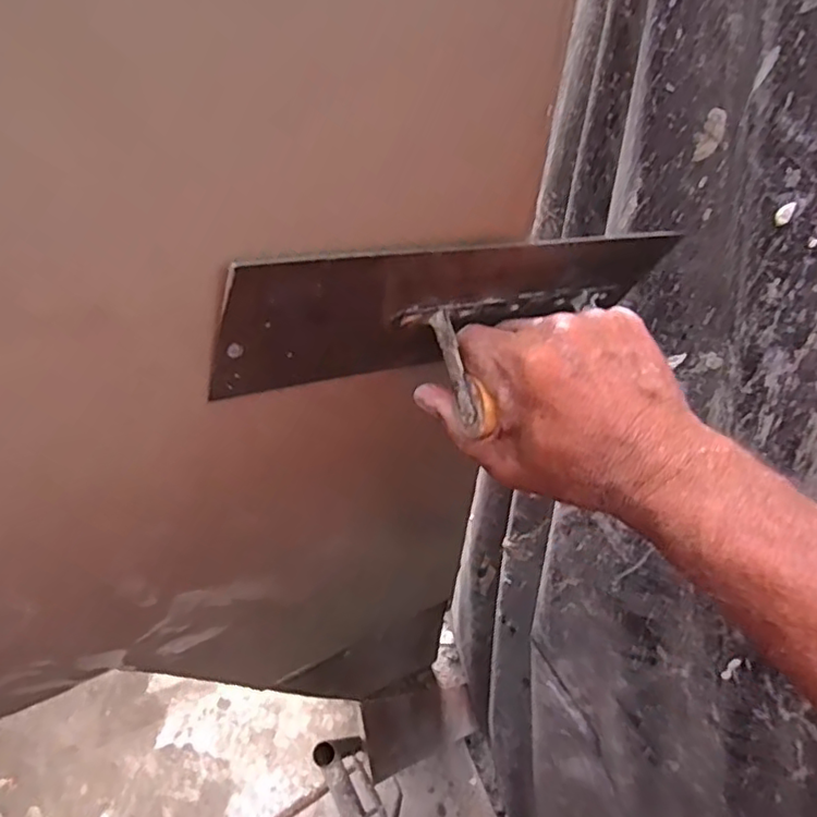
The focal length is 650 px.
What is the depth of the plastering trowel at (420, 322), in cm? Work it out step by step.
Edges: (227, 278), (676, 244)
Actual size ≈ 21.7 cm
Apparent size = √((676 - 227)² + (278 - 244)²) = 450 px
Depth = focal length × actual size / apparent size = 650 × 21.7 / 450 = 31.3 cm
